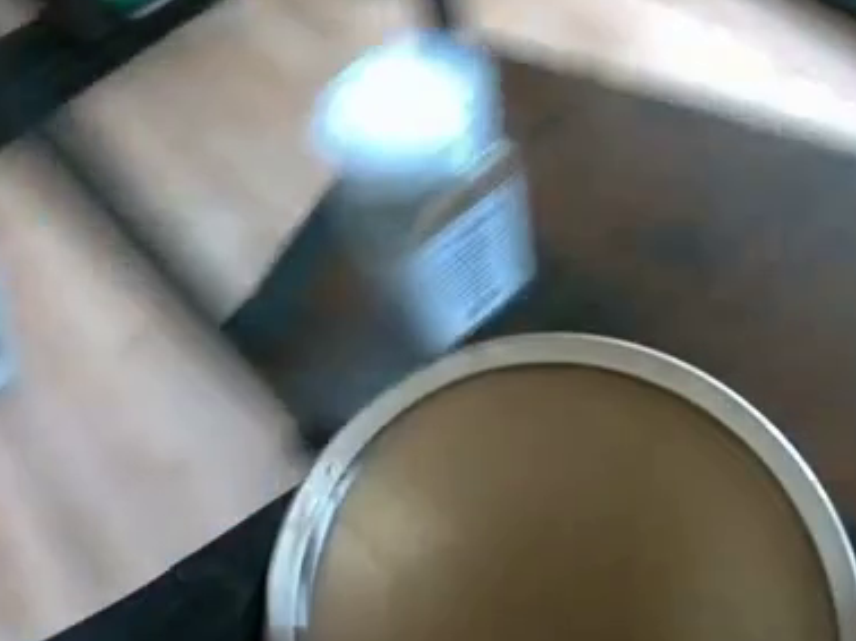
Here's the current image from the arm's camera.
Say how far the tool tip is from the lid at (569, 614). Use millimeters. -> About 34 millimeters.
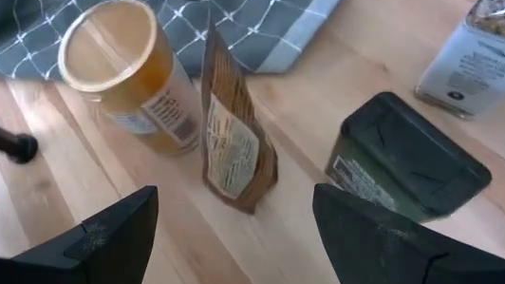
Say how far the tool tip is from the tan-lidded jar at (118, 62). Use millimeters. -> About 96 millimeters.
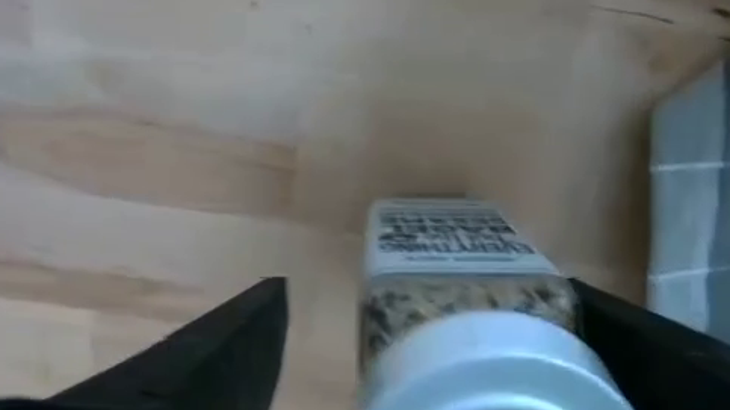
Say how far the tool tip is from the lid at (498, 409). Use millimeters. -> About 46 millimeters.
